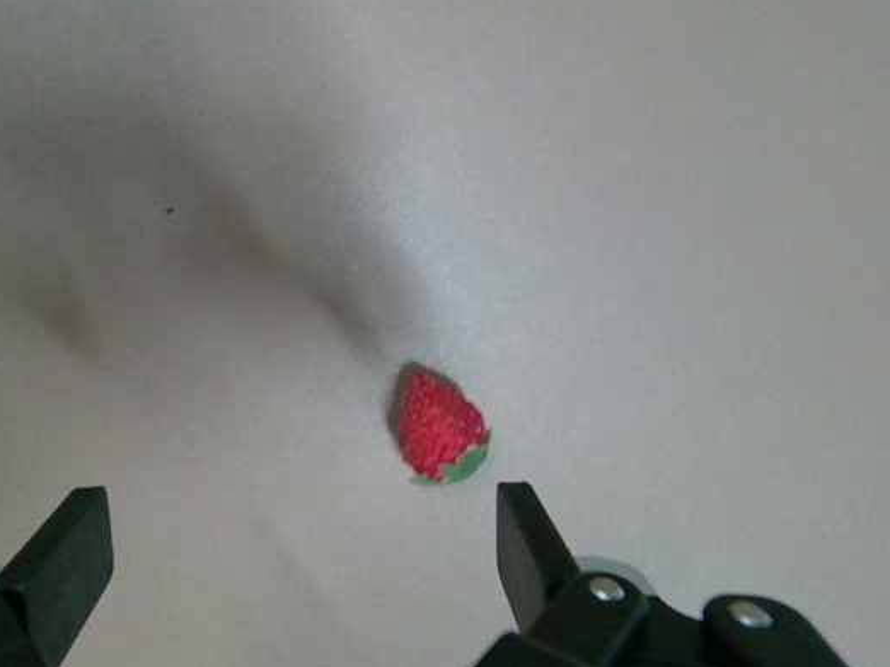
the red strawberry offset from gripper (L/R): 41 mm right
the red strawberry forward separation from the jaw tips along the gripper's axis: 51 mm
